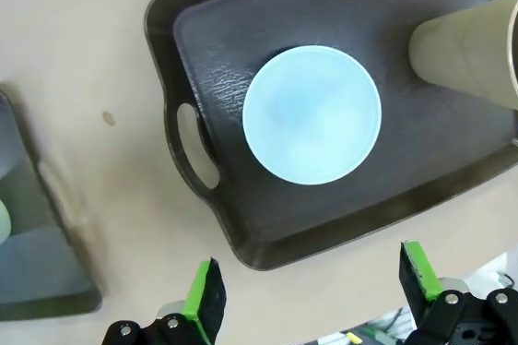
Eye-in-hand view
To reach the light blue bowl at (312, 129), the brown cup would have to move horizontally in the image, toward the left.
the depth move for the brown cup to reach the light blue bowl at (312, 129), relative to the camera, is farther
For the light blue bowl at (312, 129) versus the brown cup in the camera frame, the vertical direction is down.
